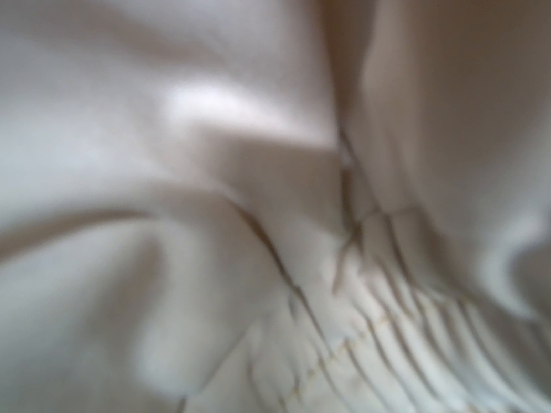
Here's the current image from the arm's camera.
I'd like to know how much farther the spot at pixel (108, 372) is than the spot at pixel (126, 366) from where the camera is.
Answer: 5.0 cm
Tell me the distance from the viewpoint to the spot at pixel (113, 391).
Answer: 6.7 cm
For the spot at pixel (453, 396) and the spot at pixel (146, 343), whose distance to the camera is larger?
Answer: The spot at pixel (146, 343)
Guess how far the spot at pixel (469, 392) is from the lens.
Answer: 5.9 cm
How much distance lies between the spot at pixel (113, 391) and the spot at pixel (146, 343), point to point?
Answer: 7.6 cm
